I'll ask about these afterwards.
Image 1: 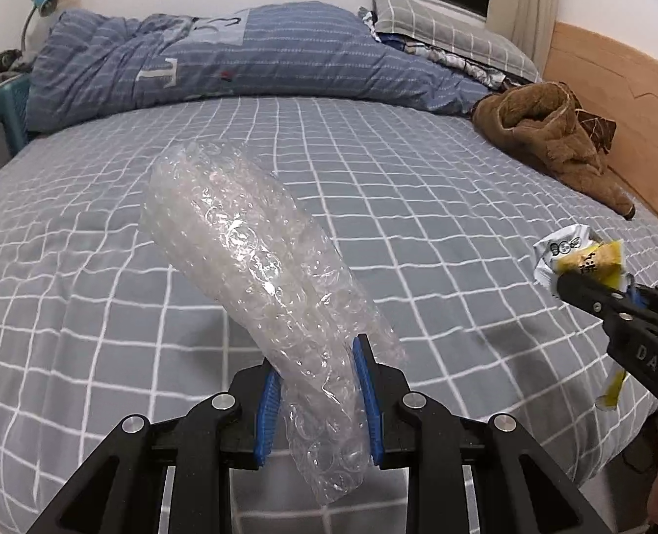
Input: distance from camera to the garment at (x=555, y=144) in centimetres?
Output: About 50.6 cm.
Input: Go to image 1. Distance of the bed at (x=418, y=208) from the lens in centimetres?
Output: About 34.2 cm.
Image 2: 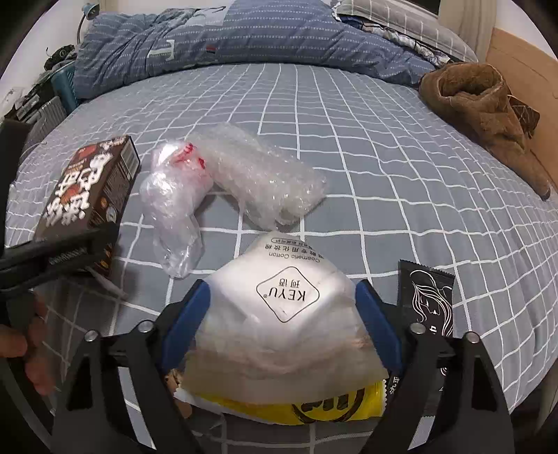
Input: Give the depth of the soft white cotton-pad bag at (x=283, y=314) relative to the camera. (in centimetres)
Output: About 9.1 cm.
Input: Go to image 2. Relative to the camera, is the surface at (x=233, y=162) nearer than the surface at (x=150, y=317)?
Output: No.
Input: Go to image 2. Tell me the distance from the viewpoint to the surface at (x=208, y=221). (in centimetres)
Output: About 17.0 cm.
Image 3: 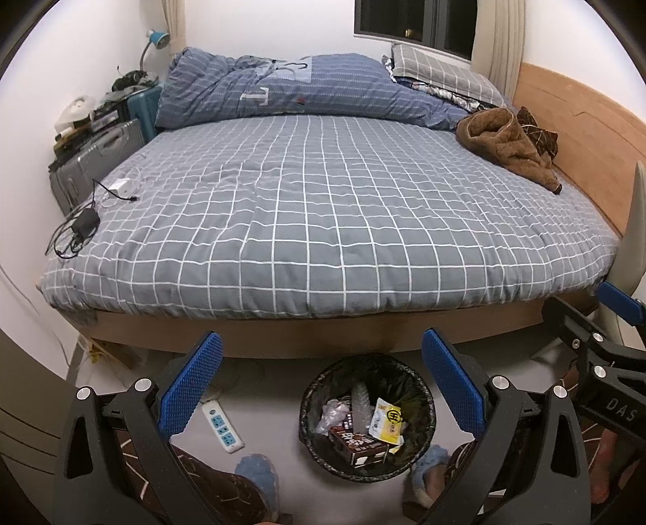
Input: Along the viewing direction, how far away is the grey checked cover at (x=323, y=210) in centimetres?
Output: About 41.9 cm.
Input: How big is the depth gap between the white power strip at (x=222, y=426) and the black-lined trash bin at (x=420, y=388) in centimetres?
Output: About 11.3 cm.
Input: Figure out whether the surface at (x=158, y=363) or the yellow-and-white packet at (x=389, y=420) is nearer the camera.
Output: The yellow-and-white packet at (x=389, y=420).
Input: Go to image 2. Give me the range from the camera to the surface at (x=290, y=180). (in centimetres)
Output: About 15.5 cm.
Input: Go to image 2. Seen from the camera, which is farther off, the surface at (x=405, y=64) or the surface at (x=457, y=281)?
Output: The surface at (x=405, y=64).
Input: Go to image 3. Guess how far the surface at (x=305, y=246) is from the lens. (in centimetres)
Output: About 35.4 cm.
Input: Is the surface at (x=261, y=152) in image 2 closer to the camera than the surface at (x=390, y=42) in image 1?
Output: Yes.
